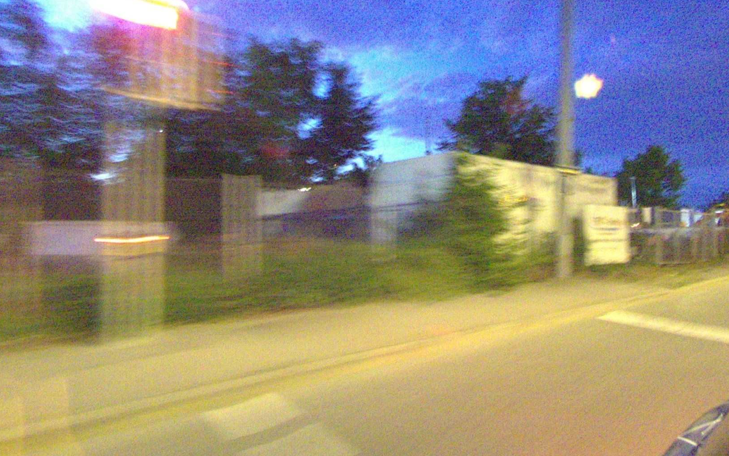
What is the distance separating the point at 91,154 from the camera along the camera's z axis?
14.5 meters

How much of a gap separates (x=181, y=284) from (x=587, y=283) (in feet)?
26.9

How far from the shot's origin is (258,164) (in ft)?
54.8

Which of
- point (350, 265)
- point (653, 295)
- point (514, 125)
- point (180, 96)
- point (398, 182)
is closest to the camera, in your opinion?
point (180, 96)

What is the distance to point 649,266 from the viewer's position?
13423mm

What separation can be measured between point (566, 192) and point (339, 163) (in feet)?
40.3

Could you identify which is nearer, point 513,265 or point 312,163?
point 513,265

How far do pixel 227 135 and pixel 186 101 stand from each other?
11.9 m

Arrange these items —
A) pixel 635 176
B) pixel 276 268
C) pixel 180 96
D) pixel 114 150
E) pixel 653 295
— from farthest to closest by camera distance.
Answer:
1. pixel 635 176
2. pixel 114 150
3. pixel 653 295
4. pixel 276 268
5. pixel 180 96

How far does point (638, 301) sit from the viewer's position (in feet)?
27.7

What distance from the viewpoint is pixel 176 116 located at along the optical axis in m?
15.6

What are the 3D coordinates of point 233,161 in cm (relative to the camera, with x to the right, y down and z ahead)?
(-461, -224, 1524)

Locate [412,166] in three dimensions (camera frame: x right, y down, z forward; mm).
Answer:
(1107, -1383, 10422)

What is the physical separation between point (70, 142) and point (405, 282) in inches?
448

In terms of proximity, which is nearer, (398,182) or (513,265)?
(513,265)

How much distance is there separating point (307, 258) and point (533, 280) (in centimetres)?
569

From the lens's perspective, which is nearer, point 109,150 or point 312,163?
point 109,150

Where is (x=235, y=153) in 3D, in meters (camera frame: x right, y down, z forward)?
(-4.17, -2.30, 14.07)

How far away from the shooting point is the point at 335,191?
1554 cm

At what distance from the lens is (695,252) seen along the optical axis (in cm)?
1634

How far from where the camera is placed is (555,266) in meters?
11.0

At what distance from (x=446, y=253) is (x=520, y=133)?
21.8 m

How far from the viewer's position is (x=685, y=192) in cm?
4584
